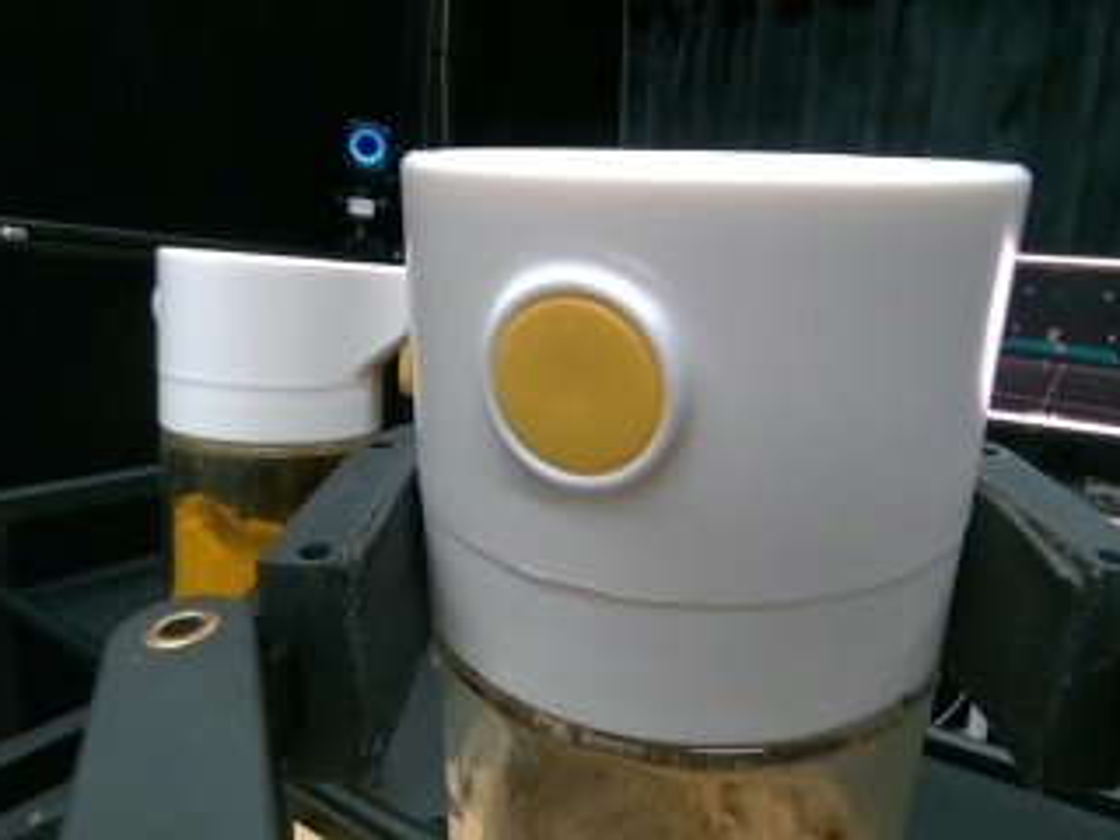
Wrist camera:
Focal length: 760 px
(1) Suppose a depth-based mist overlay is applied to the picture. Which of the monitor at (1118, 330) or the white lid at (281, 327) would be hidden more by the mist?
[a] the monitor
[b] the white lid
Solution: a
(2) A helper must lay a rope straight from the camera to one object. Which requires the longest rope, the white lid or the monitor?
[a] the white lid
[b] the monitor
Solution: b
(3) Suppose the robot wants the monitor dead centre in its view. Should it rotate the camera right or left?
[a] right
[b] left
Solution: a
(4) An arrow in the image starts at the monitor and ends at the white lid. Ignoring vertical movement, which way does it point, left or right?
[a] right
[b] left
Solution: b
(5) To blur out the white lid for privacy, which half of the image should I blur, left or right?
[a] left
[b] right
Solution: a
